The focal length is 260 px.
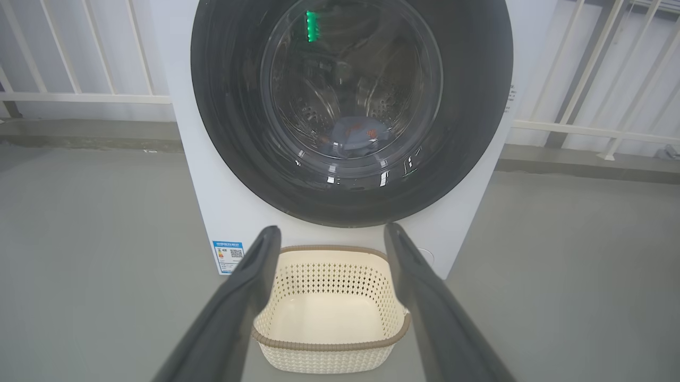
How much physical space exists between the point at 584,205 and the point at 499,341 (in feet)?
2.846

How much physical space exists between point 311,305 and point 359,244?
17.7 centimetres

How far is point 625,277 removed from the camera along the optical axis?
0.688m

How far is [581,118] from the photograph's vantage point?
122.5 cm

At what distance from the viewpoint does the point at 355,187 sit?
1.516ft

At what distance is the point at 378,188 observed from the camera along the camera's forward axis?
45.6 cm

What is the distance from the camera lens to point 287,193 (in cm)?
45.5

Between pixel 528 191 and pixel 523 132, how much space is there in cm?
39.1

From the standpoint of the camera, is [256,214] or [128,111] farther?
[128,111]

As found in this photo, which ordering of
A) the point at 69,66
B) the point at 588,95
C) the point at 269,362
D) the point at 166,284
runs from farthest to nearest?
1. the point at 588,95
2. the point at 69,66
3. the point at 166,284
4. the point at 269,362

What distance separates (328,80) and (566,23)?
1.244 metres

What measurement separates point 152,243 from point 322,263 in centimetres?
47.3

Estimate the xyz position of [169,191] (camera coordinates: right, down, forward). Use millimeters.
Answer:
(-568, 19, 836)

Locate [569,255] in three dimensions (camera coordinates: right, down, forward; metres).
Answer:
(0.693, 0.214, 0.753)

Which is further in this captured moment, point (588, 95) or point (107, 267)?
point (588, 95)

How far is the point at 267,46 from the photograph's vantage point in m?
0.367

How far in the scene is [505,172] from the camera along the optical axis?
1.231m

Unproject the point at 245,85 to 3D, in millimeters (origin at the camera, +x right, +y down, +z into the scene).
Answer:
(-143, -151, 381)

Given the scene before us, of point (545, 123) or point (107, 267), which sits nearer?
point (107, 267)

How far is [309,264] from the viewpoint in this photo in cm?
55.8

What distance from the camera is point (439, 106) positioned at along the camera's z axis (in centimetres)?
40.5

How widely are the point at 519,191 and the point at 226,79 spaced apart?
46.90 inches

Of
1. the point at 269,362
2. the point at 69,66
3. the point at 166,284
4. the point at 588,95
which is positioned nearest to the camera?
the point at 269,362
